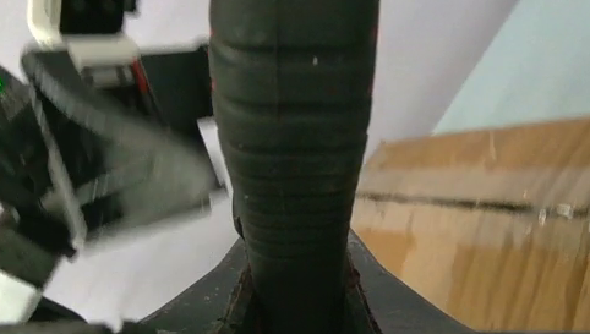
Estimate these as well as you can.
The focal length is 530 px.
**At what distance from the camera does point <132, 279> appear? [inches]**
Point <132, 279> sits about 32.1 in away.

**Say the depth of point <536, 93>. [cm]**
That's 69.2 cm.

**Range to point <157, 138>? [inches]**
Roughly 8.9 in from the viewpoint.

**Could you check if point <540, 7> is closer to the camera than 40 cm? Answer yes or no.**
No

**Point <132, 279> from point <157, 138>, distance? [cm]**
About 64.8 cm apart.

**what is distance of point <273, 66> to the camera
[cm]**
Close to 6.5 cm.

